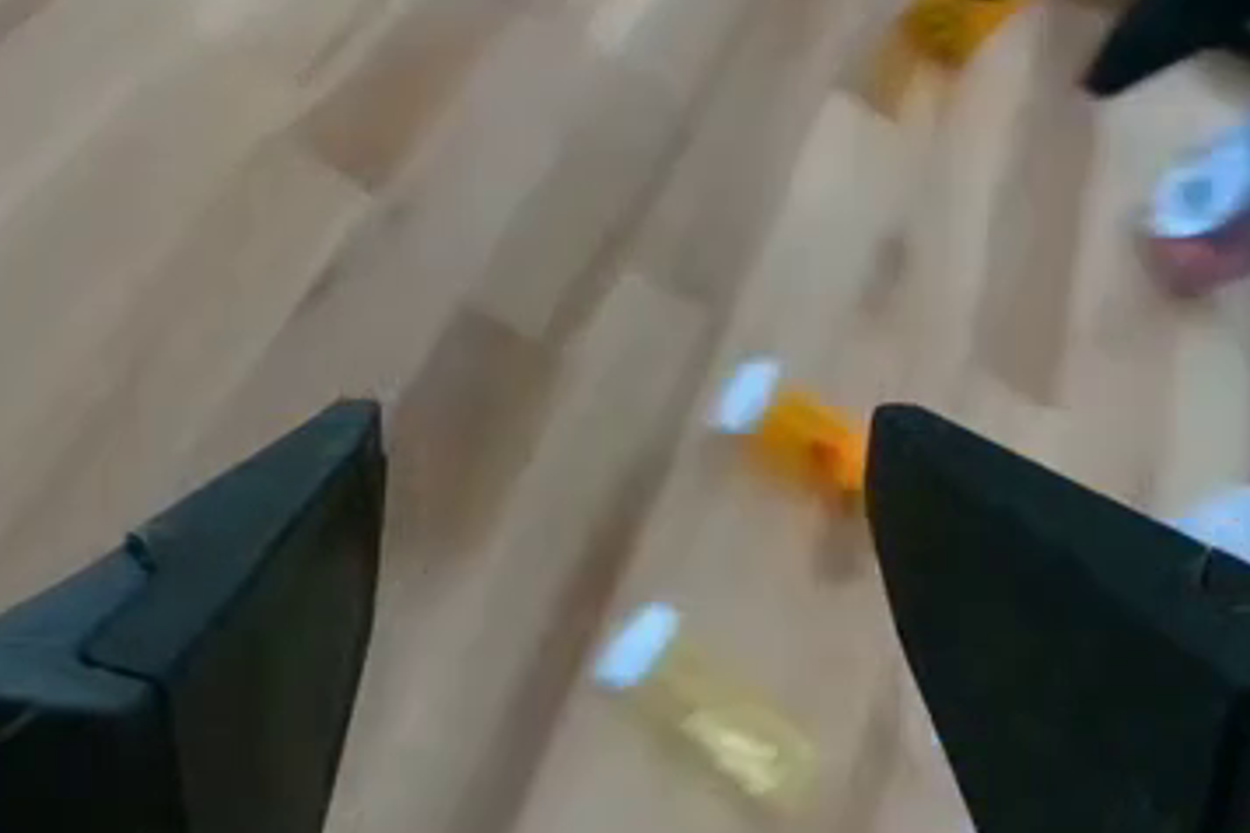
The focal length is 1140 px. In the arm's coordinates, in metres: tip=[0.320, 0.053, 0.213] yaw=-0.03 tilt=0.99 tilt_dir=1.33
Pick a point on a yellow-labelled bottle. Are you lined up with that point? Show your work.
Yellow-labelled bottle: at (716, 719)
Going straight down, the gripper lands at: (314, 822)
Offset right in the picture ~ 0.117 m
Offset up in the picture ~ 0.034 m
Picture right, in the arm's axes = (cos(yaw), sin(yaw)) = (cos(-0.03), sin(-0.03)) = (1.000, -0.030)
Picture up, in the arm's axes = (-sin(yaw), cos(yaw)) = (0.030, 1.000)
Move = offset right * picture right + offset up * picture up = 0.117 * (1.000, -0.030) + 0.034 * (0.030, 1.000) = (0.118, 0.030) m
Target = tip + move = (0.320, 0.053) + (0.118, 0.030) = (0.438, 0.083) m
Distance to move = sqrt(0.118**2 + 0.030**2) = 0.122 m
Lined up (within 0.02 m)? 0.122 >= 0.02, so no
